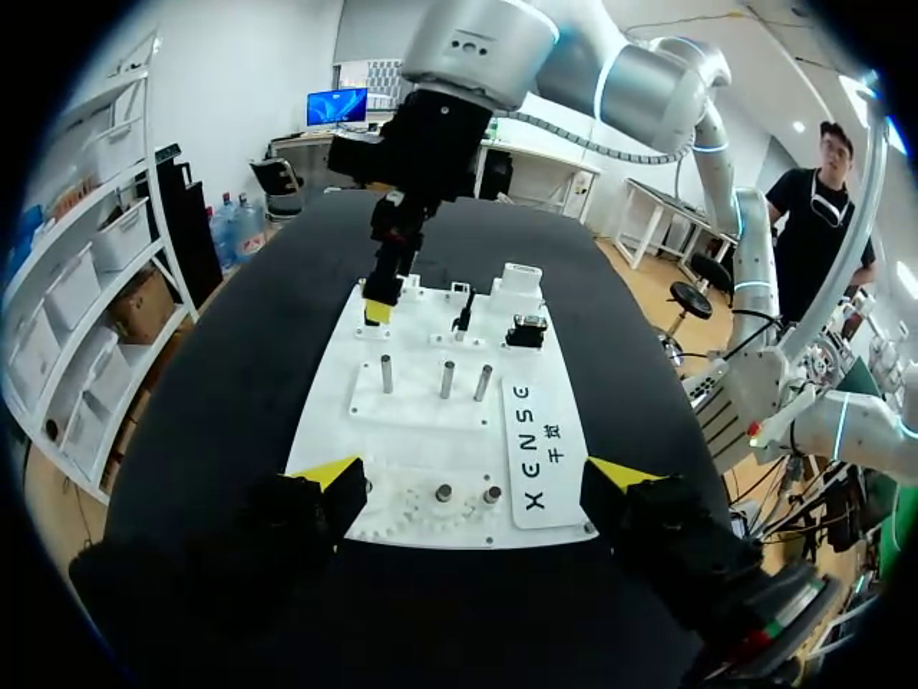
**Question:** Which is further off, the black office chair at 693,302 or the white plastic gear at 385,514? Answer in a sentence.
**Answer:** My answer is the black office chair.

